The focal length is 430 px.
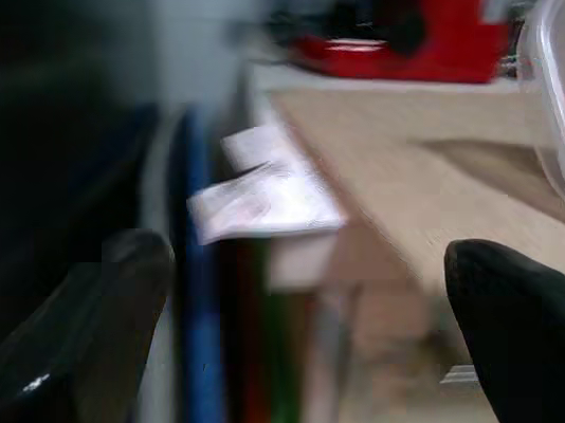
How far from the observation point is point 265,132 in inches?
9.91

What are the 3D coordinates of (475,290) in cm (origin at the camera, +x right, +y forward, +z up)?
(3.9, 8.9, -1.6)

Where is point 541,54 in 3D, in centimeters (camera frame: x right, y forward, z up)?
(13.3, 22.5, 8.1)

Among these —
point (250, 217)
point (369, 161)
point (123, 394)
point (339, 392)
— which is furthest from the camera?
point (369, 161)

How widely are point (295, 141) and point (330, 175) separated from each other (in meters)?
0.047

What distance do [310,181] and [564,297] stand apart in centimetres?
14.4

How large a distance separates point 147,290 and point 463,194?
0.201m

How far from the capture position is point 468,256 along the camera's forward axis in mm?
94

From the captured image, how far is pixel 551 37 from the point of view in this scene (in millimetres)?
224

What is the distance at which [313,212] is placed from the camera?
18.2 cm

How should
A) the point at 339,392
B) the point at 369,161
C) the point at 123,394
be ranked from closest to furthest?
the point at 123,394, the point at 339,392, the point at 369,161

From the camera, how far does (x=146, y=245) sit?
89mm

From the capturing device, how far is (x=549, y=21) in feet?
0.726

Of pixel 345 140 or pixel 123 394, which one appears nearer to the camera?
pixel 123 394

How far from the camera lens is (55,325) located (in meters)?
0.062

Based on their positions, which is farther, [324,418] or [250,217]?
[324,418]

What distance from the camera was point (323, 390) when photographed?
21.3 centimetres

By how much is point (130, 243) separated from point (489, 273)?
0.231ft

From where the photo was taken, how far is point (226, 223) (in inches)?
6.64

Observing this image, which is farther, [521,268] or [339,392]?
[339,392]

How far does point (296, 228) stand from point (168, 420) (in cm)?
10.1

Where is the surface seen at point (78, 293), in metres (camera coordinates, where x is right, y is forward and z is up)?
(-0.033, 0.069, -0.013)

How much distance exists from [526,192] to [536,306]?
188mm
